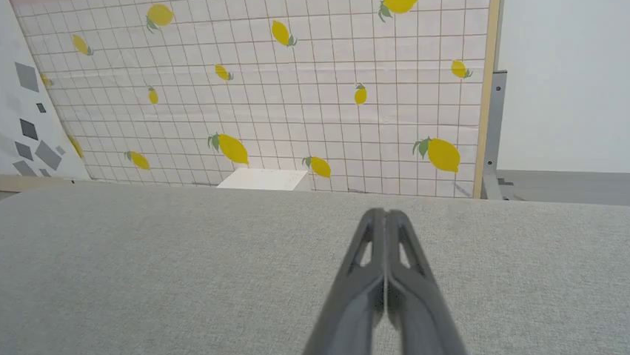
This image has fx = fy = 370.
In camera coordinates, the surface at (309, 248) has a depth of 0.358 m.
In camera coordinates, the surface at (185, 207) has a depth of 0.487 m.
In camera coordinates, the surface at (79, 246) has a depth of 0.432 m.
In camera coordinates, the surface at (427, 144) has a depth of 0.887 m.
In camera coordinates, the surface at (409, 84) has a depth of 0.838 m.
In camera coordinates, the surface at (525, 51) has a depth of 0.856 m.
